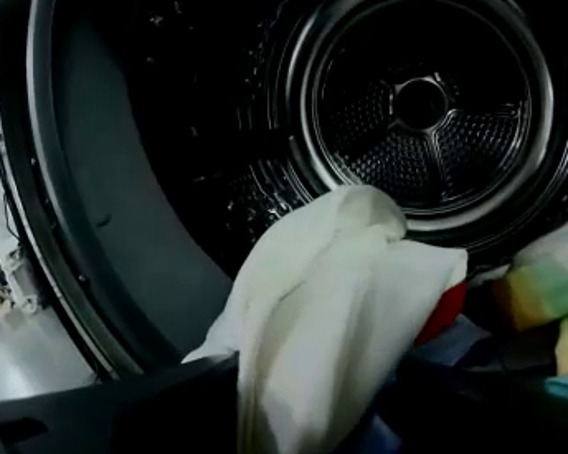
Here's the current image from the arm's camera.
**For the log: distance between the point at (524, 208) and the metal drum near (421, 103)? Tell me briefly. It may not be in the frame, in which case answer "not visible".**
Approximately 27.4 cm.

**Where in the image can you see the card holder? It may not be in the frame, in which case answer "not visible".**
not visible

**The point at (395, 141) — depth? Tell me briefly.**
Around 43.6 cm.

